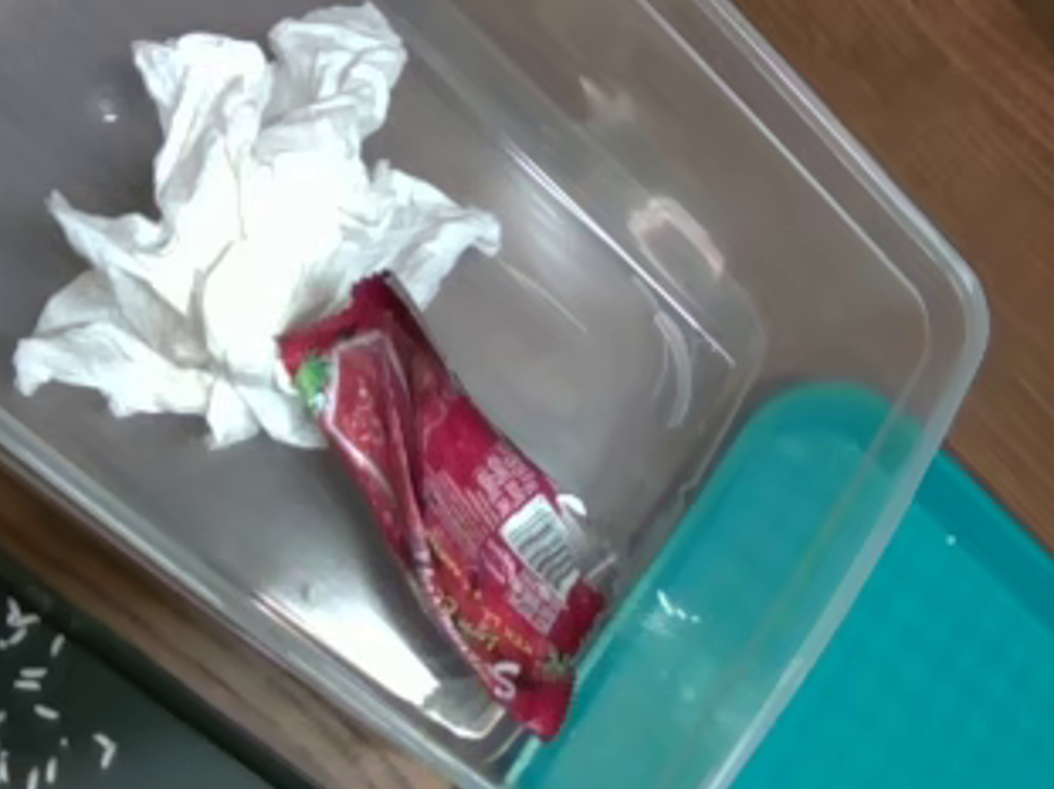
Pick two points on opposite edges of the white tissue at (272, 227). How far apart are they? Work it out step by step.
Actual span ≈ 12.6 cm
Edges: (214, 444), (333, 7)
Apparent span = √((333 - 214)² + (444 - 7)²) = 453 px
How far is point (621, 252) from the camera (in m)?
0.36
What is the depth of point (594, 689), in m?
0.35
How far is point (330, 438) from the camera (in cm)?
29.0
